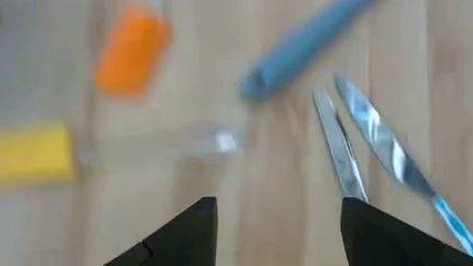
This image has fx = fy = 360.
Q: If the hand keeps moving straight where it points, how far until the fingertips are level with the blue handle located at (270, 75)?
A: Approximately 0.143 m.
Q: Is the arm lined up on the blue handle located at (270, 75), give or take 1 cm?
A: Nope
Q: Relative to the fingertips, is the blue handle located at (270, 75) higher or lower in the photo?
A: Higher.
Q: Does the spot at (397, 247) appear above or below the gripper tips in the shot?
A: Below.
